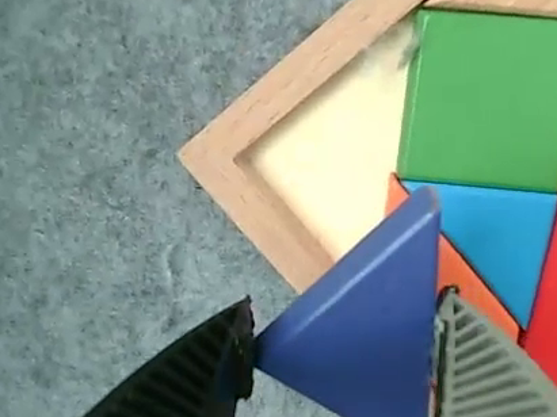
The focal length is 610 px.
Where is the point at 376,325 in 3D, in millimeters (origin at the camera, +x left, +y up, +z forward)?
(-19, -23, 117)

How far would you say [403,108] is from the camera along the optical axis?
13.9cm

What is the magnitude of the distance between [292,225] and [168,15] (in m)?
0.056

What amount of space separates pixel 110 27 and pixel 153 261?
6.0 centimetres

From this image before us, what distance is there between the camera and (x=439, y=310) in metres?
0.117

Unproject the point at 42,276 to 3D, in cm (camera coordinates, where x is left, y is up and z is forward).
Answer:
(6.5, -1.9, 17.1)

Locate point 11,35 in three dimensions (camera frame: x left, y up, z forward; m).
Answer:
(0.064, 0.041, 0.150)

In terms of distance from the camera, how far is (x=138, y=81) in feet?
0.490

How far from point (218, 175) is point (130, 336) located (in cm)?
5.9

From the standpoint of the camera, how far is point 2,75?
0.504 ft

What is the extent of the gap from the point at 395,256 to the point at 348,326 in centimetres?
1.8

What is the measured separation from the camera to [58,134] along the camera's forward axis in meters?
0.156

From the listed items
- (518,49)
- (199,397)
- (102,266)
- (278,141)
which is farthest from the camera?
(102,266)

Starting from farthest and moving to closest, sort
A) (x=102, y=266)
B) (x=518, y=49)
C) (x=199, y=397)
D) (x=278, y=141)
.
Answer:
(x=102, y=266), (x=278, y=141), (x=518, y=49), (x=199, y=397)

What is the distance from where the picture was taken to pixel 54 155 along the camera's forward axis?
159 millimetres

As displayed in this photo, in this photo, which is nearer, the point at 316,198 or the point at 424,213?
the point at 424,213

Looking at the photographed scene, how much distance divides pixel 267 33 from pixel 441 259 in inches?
2.59

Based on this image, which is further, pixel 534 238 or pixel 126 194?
pixel 126 194

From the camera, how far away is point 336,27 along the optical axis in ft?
0.427

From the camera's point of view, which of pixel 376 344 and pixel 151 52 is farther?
pixel 151 52

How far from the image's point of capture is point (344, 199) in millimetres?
148

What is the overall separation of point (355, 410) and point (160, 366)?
0.149ft

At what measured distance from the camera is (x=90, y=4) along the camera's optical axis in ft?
0.476
